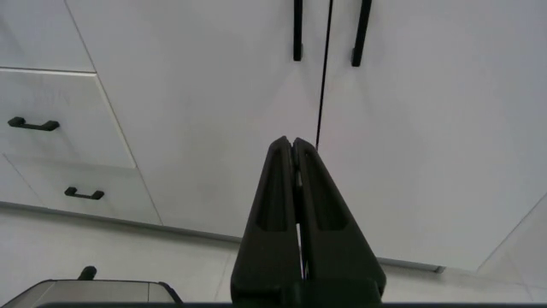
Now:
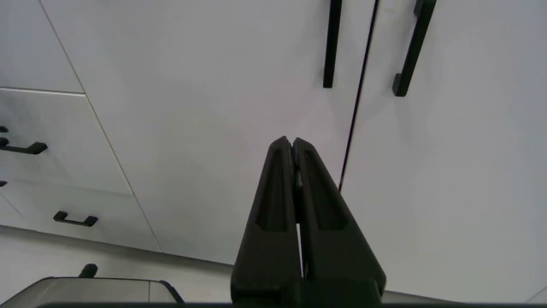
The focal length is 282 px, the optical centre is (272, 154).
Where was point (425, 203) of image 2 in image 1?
[388, 165]
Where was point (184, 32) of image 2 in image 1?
[178, 17]
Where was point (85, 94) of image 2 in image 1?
[96, 73]
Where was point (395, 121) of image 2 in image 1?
[355, 89]
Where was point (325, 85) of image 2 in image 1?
[295, 59]
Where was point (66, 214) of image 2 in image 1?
[75, 189]
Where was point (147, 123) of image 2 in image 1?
[148, 99]
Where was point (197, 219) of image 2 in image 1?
[193, 190]
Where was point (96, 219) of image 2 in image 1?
[102, 193]
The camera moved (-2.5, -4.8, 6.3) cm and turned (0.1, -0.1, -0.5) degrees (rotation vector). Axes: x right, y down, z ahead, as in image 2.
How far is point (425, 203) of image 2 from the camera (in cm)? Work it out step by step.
Same point in image 1: (388, 165)
Lens distortion: small
Corrected for the turn = (388, 165) rotated by (-0.1, 0.1, 0.5) degrees = (388, 167)
Parallax in x = 388 − 425 = -37 px
Pixels from centre = 388 − 272 = 116 px
Depth = (focal length × move right − pixels from centre × move ahead) / parallax = (282 × (-2.5) − 116 × 6.3) / (-37) = (-705 − 730.8) / (-37) = -1435.8 / (-37) = 38.8 cm
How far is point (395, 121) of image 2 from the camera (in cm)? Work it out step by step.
Same point in image 1: (355, 89)
Lens distortion: small
Corrected for the turn = (355, 89) rotated by (-0.1, 0.1, 0.5) degrees = (356, 90)
Parallax in x = 356 − 395 = -39 px
Pixels from centre = 356 − 272 = 84 px
Depth = (focal length × move right − pixels from centre × move ahead) / parallax = (282 × (-2.5) − 84 × 6.3) / (-39) = (-705 − 529.2) / (-39) = -1234.2 / (-39) = 31.6 cm
